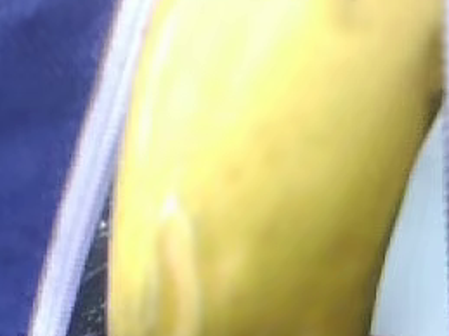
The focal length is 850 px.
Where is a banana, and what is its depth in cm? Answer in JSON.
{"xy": [262, 271], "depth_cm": 8.8}
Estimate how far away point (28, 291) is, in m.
0.152
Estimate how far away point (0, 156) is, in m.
0.139
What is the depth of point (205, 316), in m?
0.089
